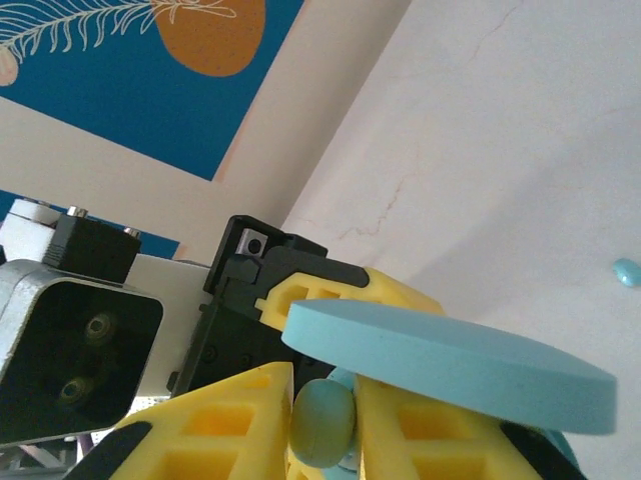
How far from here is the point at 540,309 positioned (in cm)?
34.0

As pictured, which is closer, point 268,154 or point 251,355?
point 251,355

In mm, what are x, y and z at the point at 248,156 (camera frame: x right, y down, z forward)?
(-118, -142, 669)

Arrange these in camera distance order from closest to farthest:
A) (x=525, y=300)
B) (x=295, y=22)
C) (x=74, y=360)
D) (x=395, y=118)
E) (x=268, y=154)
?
(x=74, y=360), (x=525, y=300), (x=395, y=118), (x=295, y=22), (x=268, y=154)

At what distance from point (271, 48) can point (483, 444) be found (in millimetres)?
638

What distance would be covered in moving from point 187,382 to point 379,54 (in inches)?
25.46

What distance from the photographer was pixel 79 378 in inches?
3.99

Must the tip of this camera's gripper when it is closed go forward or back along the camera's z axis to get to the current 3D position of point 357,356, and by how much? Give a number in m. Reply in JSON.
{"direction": "back", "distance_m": 0.033}

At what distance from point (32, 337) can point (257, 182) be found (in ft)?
2.041

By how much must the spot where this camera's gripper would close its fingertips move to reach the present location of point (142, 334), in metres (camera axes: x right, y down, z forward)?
(-0.053, -0.006, 0.022)

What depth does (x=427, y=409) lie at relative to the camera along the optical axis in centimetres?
7.0

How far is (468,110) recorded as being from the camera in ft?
1.511

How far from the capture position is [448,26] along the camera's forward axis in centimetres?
52.6

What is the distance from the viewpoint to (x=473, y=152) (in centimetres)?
43.9

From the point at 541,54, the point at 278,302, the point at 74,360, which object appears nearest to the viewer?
the point at 74,360

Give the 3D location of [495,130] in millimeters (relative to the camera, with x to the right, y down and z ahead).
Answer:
(192, -119, 425)

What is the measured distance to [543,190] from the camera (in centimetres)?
36.7

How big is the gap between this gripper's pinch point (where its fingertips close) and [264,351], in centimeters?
6.5

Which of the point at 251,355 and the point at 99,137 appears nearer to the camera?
the point at 251,355

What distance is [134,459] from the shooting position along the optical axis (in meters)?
0.054

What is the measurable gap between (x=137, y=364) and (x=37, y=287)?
37 mm

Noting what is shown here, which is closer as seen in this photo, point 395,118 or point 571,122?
point 571,122

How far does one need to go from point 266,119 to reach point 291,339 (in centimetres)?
62.4

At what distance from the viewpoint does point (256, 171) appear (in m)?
0.688

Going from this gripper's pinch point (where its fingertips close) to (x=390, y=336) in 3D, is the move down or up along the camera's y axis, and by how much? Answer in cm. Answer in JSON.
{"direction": "up", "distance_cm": 1.9}

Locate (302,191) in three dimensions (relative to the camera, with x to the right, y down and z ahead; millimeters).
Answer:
(-27, -83, 677)
